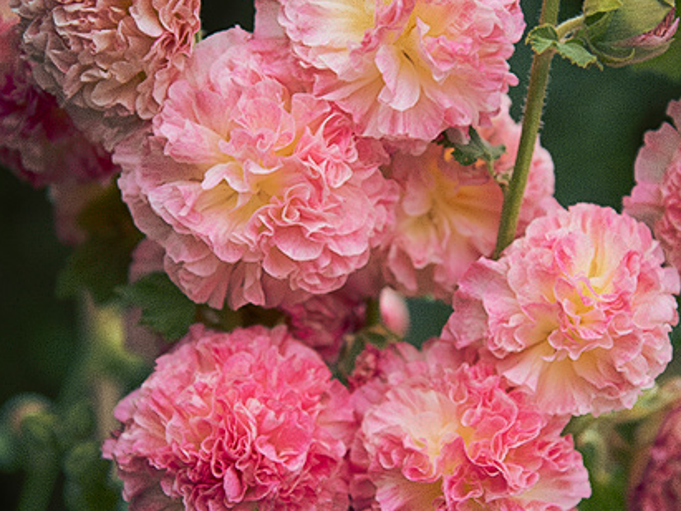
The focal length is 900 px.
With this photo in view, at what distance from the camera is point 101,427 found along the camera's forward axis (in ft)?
2.41

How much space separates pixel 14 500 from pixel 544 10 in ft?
2.95

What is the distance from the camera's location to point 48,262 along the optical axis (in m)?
1.04

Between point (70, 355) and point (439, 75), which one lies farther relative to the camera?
point (70, 355)

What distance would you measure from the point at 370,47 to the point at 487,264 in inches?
4.3

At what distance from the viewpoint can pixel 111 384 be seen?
2.58ft

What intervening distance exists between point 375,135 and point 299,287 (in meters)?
0.08

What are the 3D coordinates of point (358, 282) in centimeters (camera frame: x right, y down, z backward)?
(1, 1, -47)

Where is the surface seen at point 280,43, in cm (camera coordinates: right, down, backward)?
(-3, -9, -40)

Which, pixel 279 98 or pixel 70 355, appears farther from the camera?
pixel 70 355

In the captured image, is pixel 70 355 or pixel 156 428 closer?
pixel 156 428

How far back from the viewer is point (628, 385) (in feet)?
1.24

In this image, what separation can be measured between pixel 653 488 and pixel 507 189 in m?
0.23

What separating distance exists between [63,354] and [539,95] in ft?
2.56

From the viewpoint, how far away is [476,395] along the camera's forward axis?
15.5 inches

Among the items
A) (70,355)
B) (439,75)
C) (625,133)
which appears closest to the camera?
(439,75)

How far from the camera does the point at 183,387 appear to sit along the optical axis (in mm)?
415

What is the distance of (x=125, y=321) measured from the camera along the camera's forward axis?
0.66 m

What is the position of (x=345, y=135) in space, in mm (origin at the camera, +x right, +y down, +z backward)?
(2, -52, -387)

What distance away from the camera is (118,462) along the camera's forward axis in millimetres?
415

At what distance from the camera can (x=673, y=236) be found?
0.42 meters

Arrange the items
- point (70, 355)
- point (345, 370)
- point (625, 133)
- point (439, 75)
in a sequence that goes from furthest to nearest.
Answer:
point (70, 355), point (625, 133), point (345, 370), point (439, 75)

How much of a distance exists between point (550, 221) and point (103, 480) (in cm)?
37
